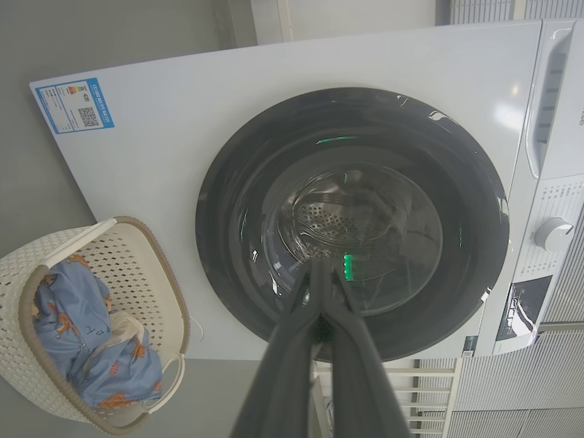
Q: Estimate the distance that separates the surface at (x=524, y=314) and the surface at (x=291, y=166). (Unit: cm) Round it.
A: 52 centimeters.
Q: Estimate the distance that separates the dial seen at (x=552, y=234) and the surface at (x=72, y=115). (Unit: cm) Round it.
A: 76 centimeters.
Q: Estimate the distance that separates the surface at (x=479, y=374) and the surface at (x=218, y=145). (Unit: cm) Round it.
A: 207 centimeters.
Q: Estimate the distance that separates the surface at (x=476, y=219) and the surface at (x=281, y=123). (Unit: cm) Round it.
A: 31 centimeters.
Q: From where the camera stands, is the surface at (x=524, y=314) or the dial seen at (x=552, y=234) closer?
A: The dial seen at (x=552, y=234).
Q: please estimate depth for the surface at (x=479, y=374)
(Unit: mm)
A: 1682 millimeters.
